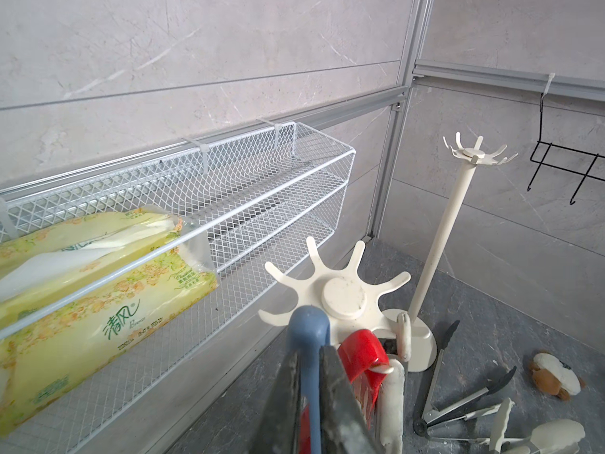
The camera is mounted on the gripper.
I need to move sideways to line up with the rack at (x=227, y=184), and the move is 4.1 in left.
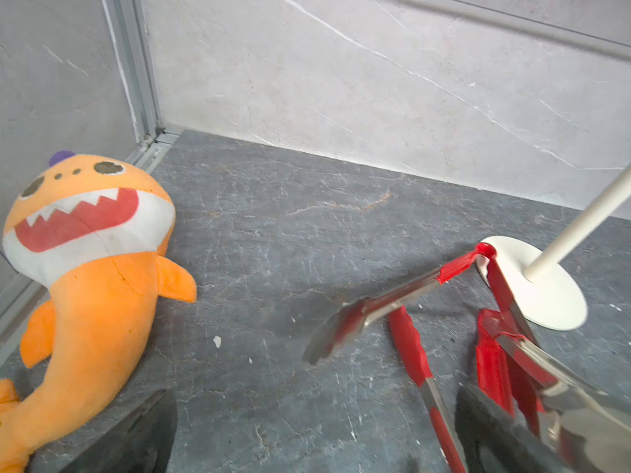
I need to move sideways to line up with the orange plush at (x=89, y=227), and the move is 6.5 in left.
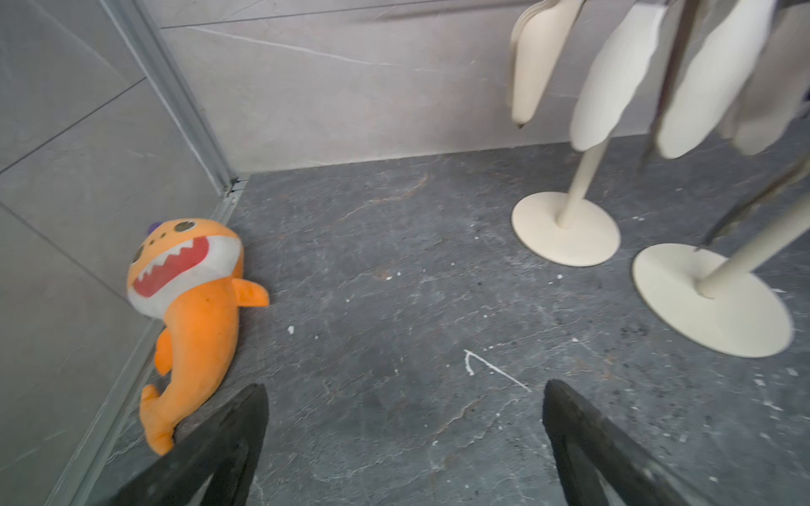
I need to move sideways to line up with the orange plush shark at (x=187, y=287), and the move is 8.9 in left.
